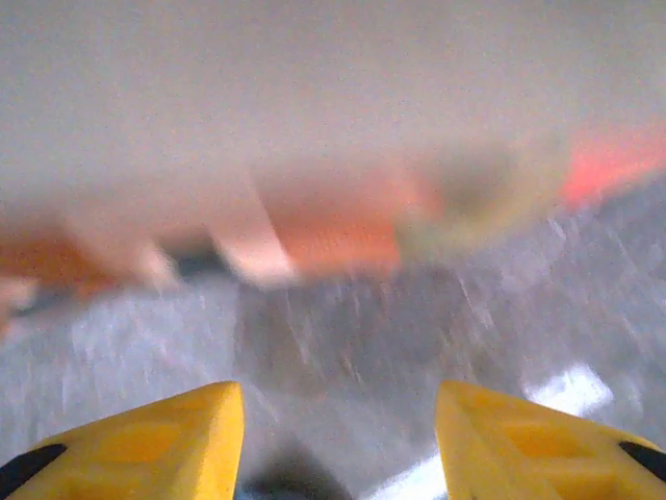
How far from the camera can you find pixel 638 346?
95mm

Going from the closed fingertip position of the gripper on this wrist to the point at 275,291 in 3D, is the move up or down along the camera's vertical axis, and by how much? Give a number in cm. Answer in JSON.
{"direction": "up", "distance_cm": 2.4}

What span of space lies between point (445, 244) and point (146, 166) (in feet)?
0.25

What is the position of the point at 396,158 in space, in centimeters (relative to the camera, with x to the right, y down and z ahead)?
(1.4, -2.0, 9.5)

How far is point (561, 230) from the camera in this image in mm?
93

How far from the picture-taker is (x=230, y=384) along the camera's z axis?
8.7cm

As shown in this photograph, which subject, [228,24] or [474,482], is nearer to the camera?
[474,482]

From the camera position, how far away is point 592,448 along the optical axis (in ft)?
0.20

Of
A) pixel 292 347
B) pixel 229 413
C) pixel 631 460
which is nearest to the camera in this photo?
pixel 631 460

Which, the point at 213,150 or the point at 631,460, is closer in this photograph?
the point at 631,460

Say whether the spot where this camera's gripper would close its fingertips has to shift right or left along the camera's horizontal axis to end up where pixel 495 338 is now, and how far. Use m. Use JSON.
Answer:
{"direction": "right", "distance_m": 0.038}

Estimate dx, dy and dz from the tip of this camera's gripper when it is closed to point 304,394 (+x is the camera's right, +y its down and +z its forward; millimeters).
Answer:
(-9, 4, 14)

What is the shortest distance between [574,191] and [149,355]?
0.12 metres

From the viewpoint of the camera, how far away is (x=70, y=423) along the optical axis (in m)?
0.12

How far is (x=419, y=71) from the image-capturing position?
0.09m

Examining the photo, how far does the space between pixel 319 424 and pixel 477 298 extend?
0.174ft

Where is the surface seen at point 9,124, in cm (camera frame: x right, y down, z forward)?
(-8.4, -3.1, 10.4)

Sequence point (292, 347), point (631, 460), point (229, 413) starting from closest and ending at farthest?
point (631, 460) < point (229, 413) < point (292, 347)

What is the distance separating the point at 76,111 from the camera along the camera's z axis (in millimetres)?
101

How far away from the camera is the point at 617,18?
0.09 metres

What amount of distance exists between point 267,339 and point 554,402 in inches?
2.90

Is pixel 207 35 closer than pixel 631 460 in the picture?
No

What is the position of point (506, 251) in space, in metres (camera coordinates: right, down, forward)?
(0.040, 0.001, 0.095)

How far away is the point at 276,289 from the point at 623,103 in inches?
3.52

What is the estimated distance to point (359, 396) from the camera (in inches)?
4.17

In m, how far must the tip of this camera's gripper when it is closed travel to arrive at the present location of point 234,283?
0.04

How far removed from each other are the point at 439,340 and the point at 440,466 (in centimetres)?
3.5
